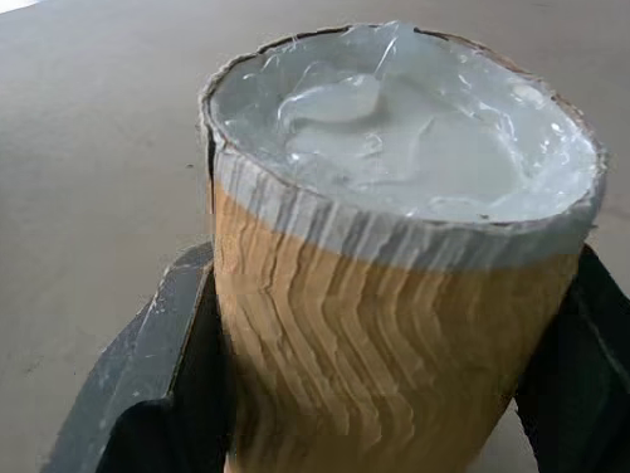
- Distance of point <377, 424> from camera < 1.2 inches? Return a boolean.
- false
- what is distance of point <47, 13> to the camera
- 10.2 inches
- How far away from the viewer does point <444, 128> sit?
- 3.1 inches
- How much is the distance from point <9, 189> to point <444, 128>?
- 5.6 inches
- Need depth of point <361, 447> from the camera.
- 2.6 inches
- Which is closer to where the photo was taken from, point <9, 189> or point <330, 425>?
- point <330, 425>
